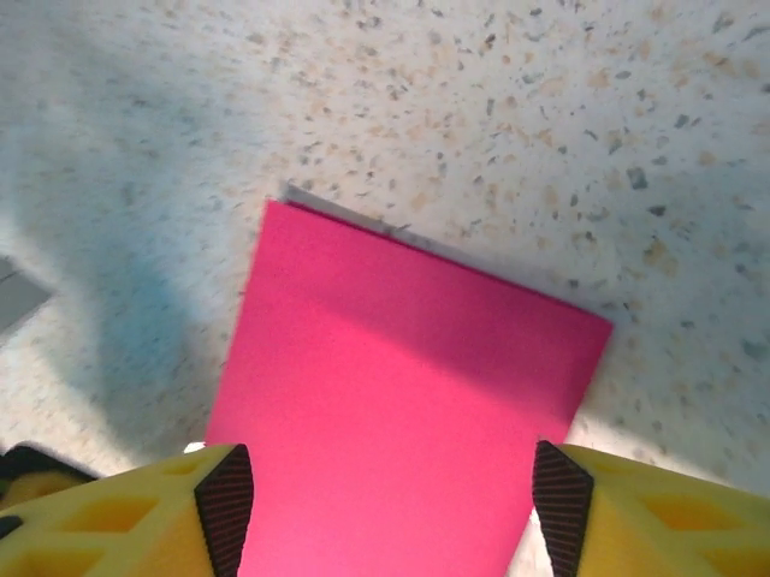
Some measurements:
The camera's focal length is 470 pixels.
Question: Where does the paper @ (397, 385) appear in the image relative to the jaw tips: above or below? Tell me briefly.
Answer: In the image, the paper @ (397, 385) is above the jaw tips.

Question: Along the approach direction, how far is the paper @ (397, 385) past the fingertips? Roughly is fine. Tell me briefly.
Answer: To be level with the paper @ (397, 385), the gripper must still advance 3 cm.

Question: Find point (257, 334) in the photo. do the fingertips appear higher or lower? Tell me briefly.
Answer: In the photo, the fingertips appear lower than point (257, 334).

